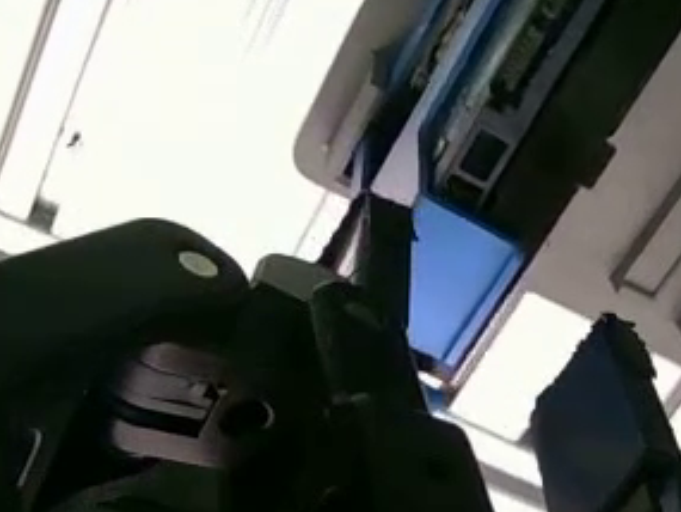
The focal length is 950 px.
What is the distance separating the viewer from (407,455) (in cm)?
8.7

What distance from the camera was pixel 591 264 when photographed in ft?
1.07

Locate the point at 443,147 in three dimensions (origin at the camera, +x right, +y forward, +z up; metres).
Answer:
(0.018, 0.168, 0.019)

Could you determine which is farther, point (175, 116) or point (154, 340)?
point (175, 116)

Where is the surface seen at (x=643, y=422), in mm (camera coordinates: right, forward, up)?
(42, 126, -23)

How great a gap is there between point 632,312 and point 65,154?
204mm

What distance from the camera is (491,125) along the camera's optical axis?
0.525ft

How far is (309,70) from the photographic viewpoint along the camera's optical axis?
31.7 cm

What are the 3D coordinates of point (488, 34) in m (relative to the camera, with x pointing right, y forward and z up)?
(0.028, 0.183, 0.041)

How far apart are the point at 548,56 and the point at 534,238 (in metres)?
0.03

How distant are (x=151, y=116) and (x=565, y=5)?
0.20m

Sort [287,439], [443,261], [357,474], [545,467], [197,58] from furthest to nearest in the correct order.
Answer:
[197,58] → [443,261] → [545,467] → [287,439] → [357,474]

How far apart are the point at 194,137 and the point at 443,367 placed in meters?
0.18

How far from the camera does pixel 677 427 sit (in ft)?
1.19

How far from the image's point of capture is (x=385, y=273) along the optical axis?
0.13 metres

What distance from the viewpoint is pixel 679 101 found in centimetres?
30.3

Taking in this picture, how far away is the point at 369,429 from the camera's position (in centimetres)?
8.8

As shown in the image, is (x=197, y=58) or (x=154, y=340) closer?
(x=154, y=340)

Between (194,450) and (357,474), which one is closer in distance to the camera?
(357,474)

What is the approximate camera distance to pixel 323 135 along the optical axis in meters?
0.32

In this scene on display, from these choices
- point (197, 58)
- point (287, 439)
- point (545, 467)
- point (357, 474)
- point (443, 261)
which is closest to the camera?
point (357, 474)

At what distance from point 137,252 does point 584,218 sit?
23.9cm
